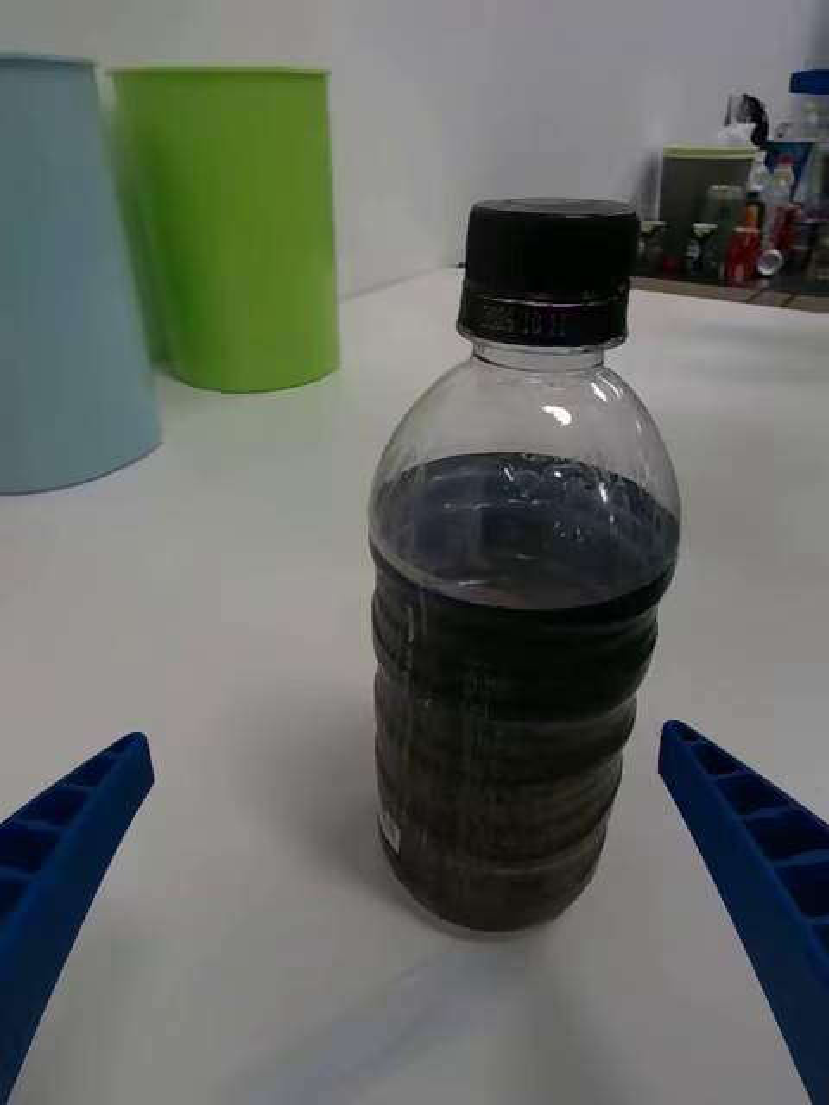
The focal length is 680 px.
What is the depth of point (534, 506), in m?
0.126
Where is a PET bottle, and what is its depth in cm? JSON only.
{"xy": [524, 587], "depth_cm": 12.8}
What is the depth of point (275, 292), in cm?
52.8
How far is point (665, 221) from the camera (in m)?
1.561
